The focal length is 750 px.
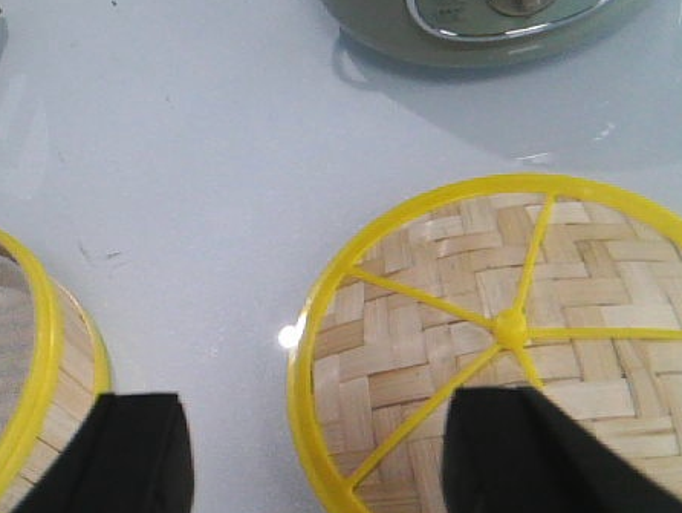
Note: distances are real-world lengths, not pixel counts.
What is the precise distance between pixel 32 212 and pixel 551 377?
0.36 m

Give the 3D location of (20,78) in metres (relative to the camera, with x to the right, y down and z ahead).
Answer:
(-0.259, -0.143, 0.595)

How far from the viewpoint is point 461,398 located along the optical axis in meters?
0.11

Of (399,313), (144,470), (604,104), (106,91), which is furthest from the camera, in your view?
(106,91)

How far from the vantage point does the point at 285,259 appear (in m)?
0.44

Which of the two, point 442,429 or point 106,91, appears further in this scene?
point 106,91

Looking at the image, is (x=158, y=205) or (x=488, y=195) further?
(x=158, y=205)

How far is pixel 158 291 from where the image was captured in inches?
17.66

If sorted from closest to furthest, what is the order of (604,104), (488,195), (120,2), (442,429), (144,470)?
1. (144,470)
2. (442,429)
3. (488,195)
4. (604,104)
5. (120,2)

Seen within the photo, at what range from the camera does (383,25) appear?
0.46 m

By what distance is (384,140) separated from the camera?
479 millimetres

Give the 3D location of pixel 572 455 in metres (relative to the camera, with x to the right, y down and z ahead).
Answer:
(0.026, 0.022, 0.087)

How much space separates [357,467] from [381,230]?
0.13m

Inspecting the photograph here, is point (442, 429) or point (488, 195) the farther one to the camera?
point (488, 195)

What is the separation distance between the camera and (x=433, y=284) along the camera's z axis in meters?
0.38

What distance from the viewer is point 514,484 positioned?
0.290 ft

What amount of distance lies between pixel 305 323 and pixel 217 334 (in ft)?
0.20

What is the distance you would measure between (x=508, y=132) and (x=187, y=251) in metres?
0.21

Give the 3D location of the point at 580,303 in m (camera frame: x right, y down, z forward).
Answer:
(0.108, 0.021, 0.350)

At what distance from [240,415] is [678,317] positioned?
0.704 feet

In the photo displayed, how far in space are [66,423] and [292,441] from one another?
0.368ft

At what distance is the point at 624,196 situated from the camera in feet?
1.31

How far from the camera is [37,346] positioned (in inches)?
13.99
